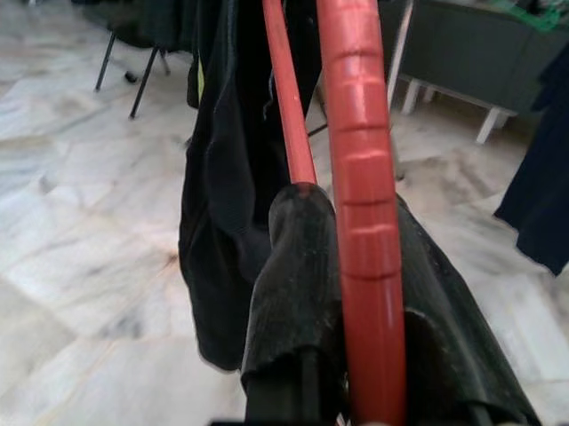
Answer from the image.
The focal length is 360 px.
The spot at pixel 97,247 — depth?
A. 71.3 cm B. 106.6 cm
B
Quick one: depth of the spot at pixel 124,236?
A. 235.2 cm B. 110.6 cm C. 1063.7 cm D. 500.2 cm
B
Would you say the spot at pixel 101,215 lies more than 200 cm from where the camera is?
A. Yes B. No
B
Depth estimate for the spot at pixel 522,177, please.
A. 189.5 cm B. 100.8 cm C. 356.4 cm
B
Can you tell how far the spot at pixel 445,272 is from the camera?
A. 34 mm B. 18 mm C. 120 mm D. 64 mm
D
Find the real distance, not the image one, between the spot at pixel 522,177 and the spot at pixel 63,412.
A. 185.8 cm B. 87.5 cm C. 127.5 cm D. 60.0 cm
C
